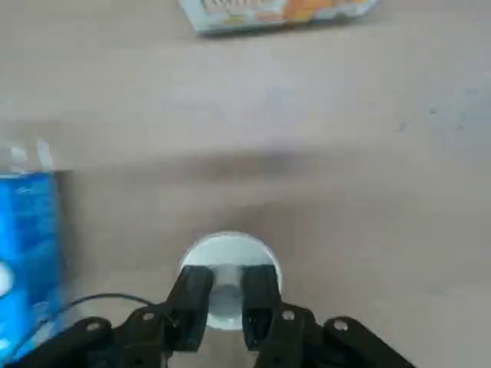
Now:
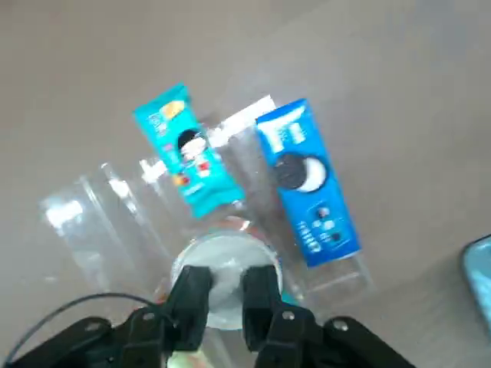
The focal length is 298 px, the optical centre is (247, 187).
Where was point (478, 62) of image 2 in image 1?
[297, 197]
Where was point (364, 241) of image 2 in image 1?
hidden
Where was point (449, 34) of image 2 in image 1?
[277, 151]
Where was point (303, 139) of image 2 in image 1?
out of view
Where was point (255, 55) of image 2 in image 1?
[30, 77]
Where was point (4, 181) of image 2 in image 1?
out of view
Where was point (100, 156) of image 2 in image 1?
out of view
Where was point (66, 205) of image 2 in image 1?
out of view
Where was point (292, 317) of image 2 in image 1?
on the gripper
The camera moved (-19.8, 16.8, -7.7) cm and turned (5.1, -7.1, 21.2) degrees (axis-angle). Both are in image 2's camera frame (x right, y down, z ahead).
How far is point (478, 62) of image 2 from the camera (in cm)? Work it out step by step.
Same point in image 1: (297, 197)
Lens distortion: small
With the camera's turn undone = (297, 197) rotated by (-5.1, 7.1, -21.2) degrees = (341, 197)
Shift in x = 341 − 478 = -137 px
Pixels from centre = 341 − 247 = 94 px
Depth = (focal length × move right − pixels from centre × move ahead) ÷ shift = (298 × (-19.8) − 94 × (-7.7)) ÷ (-137) = (-5900.4 − (-723.8)) ÷ (-137) = -5176.6 ÷ (-137) = 37.8 cm
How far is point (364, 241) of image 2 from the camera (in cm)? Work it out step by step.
Same point in image 1: hidden, so can't triangulate
Depth ≈ 40.5 cm
